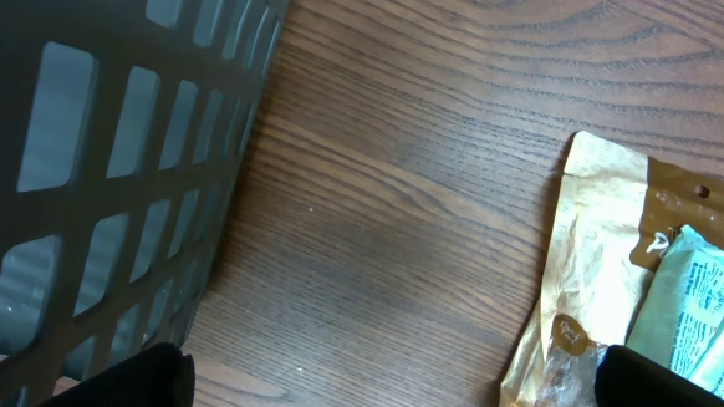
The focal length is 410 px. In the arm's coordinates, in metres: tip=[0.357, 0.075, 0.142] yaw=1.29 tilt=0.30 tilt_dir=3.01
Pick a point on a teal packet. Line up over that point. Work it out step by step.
Teal packet: pixel (704, 324)
Where the gripper would land: (390, 240)
Offset right in the picture ~ 0.153 m
Offset up in the picture ~ -0.029 m
Picture right, in the arm's axes = (cos(yaw), sin(yaw)) = (cos(1.29), sin(1.29)) = (0.277, 0.961)
Picture up, in the arm's axes = (-sin(yaw), cos(yaw)) = (-0.961, 0.277)
Move = offset right * picture right + offset up * picture up = 0.153 * (0.277, 0.961) + (-0.029) * (-0.961, 0.277) = (0.070, 0.139) m
Goal = tip + move = (0.357, 0.075) + (0.070, 0.139) = (0.427, 0.214) m
Distance to move = sqrt(0.070**2 + 0.139**2) = 0.156 m
Already lined up (within 0.02 m)? 0.156 >= 0.02, so no
